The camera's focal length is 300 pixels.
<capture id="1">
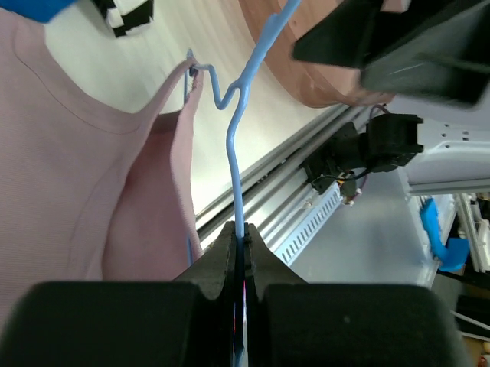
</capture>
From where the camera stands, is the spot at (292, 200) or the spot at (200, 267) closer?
spot at (200, 267)
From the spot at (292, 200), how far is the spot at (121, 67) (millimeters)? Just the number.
307
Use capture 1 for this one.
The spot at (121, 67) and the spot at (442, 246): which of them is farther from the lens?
spot at (442, 246)
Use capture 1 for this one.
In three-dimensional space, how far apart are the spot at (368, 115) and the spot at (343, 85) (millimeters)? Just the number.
333
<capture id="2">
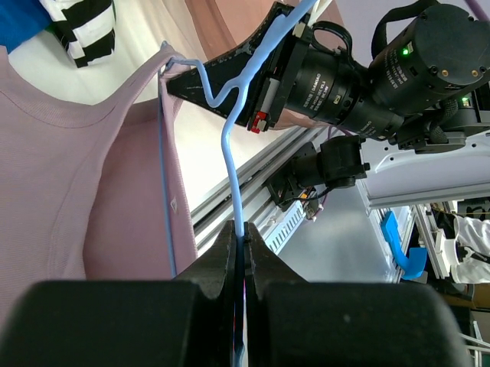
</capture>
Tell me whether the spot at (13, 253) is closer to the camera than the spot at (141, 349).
No.
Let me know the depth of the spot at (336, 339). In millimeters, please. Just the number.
30
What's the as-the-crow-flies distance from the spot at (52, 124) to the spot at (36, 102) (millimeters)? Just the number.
25
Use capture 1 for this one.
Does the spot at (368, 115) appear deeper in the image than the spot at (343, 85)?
Yes.
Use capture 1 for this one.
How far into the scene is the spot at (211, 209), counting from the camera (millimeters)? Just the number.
383
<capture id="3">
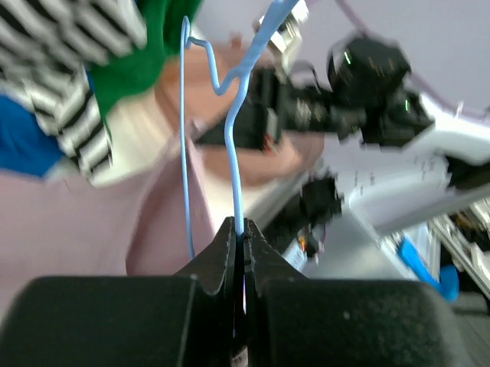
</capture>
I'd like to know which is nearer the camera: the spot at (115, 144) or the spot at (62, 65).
spot at (62, 65)
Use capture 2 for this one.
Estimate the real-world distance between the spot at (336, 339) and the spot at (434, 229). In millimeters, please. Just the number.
1557
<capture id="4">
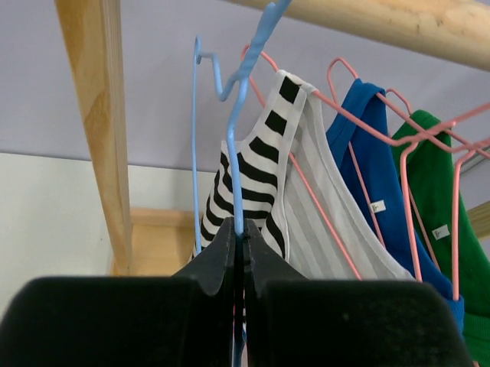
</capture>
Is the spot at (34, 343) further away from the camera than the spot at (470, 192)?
No.
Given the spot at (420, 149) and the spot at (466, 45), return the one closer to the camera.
spot at (466, 45)
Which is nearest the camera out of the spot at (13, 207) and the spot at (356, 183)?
spot at (356, 183)
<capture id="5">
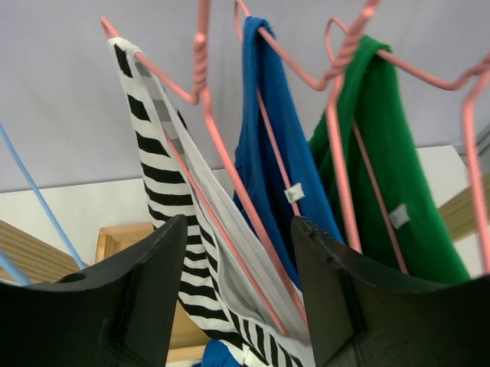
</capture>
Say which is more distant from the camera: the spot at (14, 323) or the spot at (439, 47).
spot at (439, 47)
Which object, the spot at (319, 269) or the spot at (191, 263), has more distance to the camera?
spot at (191, 263)
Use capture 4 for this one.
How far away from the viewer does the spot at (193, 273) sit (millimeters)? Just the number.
80
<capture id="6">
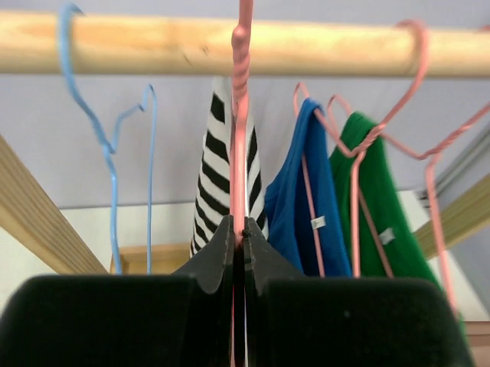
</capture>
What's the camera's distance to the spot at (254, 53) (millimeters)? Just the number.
152
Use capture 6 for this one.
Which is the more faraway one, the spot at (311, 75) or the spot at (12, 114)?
spot at (12, 114)
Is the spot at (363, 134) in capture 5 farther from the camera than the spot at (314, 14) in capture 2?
Yes.
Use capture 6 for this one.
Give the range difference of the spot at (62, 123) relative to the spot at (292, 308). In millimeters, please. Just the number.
489
